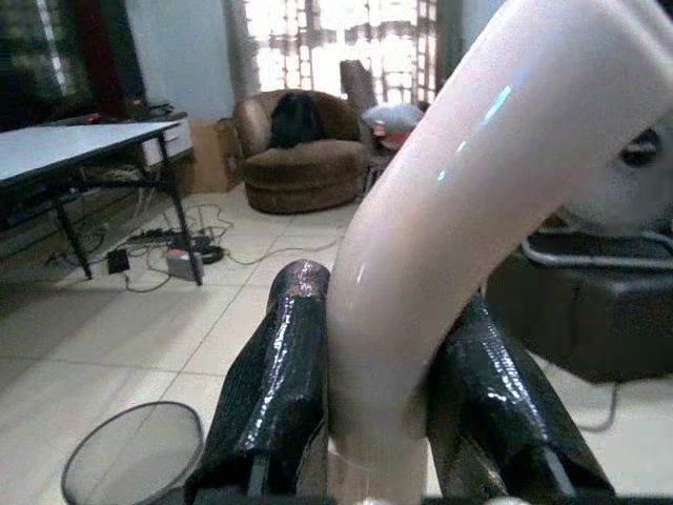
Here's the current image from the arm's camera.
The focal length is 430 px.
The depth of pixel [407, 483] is 3.4 inches.
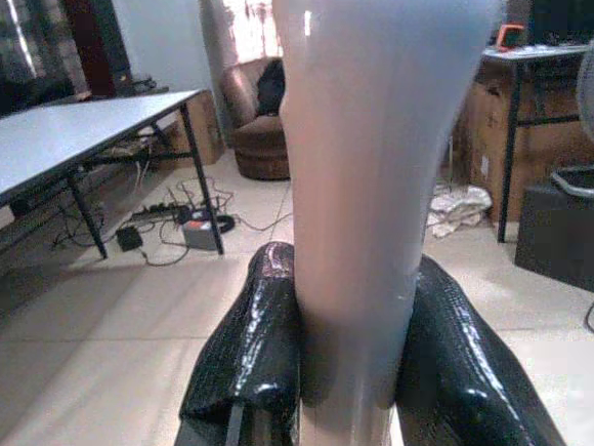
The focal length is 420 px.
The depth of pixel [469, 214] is 62.2 inches.
